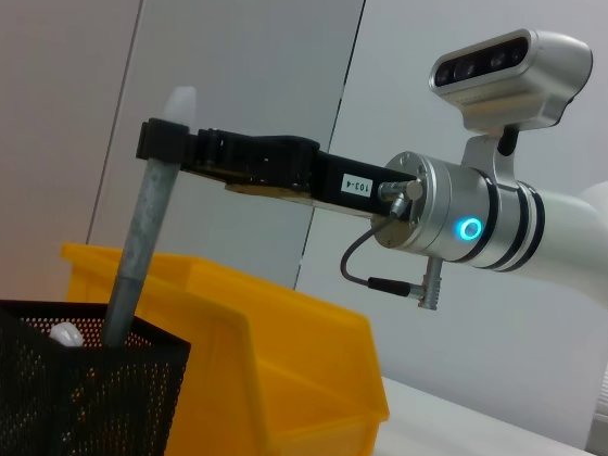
The holder at 67,419 and the spot at pixel 353,111: which is further from the camera?
The spot at pixel 353,111.

Can you estimate how far the holder at 67,419 is from the spot at pixel 483,192, in inches?
9.8 inches.

Depth-wise, the spot at pixel 300,338 or the spot at pixel 483,192: which comes first?
The spot at pixel 483,192.

The spot at pixel 36,414 or the spot at pixel 422,1, which one's closer?
The spot at pixel 36,414.

What's the camera's distance to the spot at pixel 27,298, in inches?
21.2 inches.

